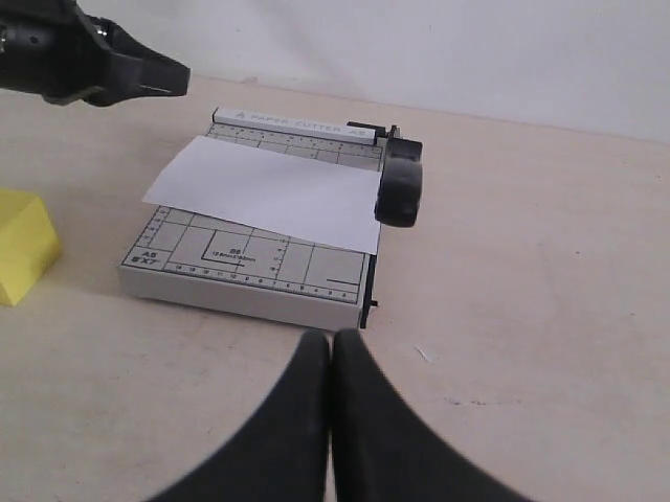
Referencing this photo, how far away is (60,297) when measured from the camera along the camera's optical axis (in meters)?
0.40

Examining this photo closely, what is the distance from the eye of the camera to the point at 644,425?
34.6cm

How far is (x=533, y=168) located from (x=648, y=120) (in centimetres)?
16.7

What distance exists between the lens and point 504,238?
0.48 m

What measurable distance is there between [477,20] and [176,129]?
0.36m

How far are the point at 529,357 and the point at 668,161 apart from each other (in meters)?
0.36

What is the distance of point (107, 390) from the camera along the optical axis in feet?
1.12

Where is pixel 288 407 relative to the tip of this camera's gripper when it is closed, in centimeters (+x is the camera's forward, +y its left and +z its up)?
(-3.7, 0.7, 0.3)

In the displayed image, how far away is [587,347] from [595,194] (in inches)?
8.28

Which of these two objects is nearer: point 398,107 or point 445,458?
point 445,458

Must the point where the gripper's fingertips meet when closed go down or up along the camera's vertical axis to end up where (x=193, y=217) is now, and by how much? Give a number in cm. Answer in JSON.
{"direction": "up", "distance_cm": 4.1}

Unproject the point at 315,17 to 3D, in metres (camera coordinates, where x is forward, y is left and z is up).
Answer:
(0.603, 0.021, 0.246)

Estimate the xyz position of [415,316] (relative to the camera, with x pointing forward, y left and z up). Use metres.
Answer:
(0.403, -0.064, -0.069)

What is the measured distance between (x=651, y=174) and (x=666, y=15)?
0.540 ft

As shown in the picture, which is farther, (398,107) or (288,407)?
(398,107)

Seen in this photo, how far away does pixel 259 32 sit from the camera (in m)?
0.63

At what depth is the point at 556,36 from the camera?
56.5 cm

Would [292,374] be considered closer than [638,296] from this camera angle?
Yes

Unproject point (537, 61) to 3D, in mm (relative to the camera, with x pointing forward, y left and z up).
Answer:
(587, -231, 189)

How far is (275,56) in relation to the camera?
647mm

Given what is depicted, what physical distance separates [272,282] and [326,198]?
108mm

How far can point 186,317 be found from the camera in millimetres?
391

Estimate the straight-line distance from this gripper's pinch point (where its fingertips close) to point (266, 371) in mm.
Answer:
253

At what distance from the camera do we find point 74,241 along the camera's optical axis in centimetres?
44.4

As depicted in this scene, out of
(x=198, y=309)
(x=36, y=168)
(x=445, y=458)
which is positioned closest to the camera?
(x=445, y=458)

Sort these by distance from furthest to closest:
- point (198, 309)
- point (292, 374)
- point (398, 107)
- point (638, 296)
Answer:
point (398, 107) > point (638, 296) > point (198, 309) > point (292, 374)

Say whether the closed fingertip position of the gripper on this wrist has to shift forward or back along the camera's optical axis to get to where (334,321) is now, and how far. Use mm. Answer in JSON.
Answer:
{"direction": "forward", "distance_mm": 252}
